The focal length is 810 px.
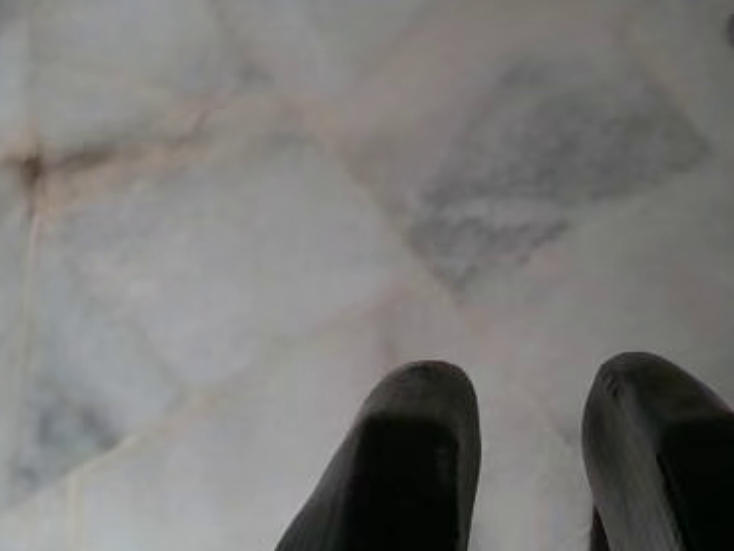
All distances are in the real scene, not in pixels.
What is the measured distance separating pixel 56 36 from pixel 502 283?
512mm

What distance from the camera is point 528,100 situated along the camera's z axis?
0.72 metres

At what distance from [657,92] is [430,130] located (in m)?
0.20

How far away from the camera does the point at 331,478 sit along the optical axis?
72 mm

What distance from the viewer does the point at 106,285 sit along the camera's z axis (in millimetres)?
774

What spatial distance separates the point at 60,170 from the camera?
2.681 feet

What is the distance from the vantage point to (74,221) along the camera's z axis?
2.616ft

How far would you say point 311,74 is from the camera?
76.5 centimetres

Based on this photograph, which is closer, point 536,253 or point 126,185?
point 536,253

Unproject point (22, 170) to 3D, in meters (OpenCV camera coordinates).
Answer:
(-0.326, -0.099, 0.830)

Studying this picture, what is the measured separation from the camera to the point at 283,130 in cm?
75.9

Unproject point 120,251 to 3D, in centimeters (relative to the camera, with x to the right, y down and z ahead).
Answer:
(-22.3, -2.1, 77.7)

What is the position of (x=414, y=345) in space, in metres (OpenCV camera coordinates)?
(0.042, 0.060, 0.699)

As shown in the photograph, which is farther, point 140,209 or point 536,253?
point 140,209

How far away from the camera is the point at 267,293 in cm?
73.5

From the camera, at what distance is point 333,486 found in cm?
6.9

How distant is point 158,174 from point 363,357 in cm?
26.0

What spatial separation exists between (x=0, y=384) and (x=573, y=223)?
0.54 m

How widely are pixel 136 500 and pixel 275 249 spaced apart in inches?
10.00

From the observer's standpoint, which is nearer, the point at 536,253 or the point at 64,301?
the point at 536,253

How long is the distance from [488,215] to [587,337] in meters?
0.14
